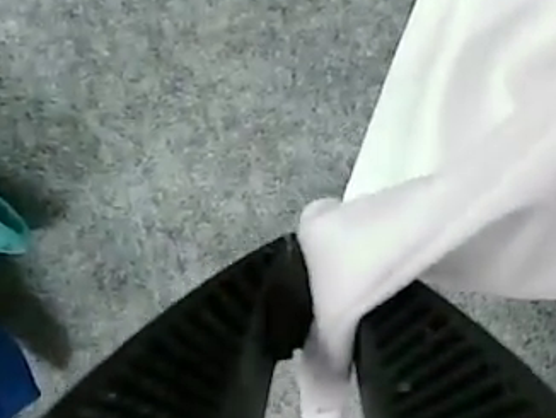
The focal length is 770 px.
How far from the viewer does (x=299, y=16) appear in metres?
0.184

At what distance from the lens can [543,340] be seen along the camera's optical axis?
187 mm

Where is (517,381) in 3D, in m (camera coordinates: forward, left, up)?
(0.095, -0.029, -0.021)

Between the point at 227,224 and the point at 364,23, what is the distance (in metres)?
0.062

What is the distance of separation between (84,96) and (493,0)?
0.108 meters

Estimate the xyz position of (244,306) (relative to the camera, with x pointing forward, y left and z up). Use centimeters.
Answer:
(11.4, 0.5, -1.4)

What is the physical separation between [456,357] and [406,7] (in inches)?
3.93

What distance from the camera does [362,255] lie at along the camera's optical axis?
0.124m

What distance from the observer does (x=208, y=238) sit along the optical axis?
0.204 metres

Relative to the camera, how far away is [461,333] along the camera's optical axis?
0.106m

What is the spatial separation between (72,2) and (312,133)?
0.070 meters

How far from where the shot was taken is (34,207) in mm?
215

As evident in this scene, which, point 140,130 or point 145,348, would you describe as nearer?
point 145,348

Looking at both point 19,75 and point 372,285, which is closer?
point 372,285

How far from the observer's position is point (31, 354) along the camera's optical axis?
8.94 inches

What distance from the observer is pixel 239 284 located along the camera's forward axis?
4.70 inches

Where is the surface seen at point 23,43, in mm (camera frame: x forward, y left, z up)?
(205, 66, 43)

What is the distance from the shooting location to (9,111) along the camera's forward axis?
210 mm

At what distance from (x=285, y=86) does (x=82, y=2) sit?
2.21 inches

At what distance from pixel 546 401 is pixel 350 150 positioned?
105 mm

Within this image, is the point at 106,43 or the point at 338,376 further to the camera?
the point at 106,43
